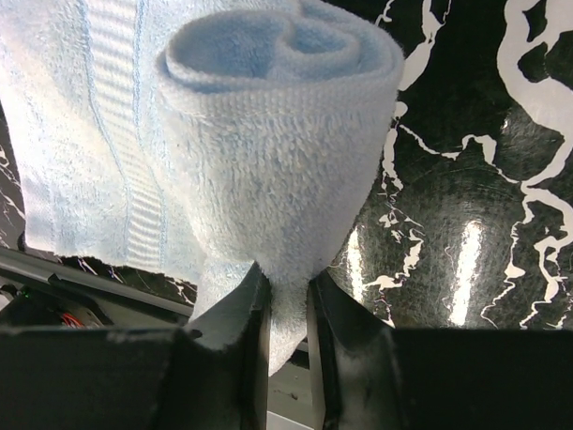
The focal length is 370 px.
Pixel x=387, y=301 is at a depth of 19 centimetres.
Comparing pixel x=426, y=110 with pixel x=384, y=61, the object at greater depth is pixel x=426, y=110.
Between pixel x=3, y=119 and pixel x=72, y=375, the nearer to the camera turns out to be pixel x=72, y=375.
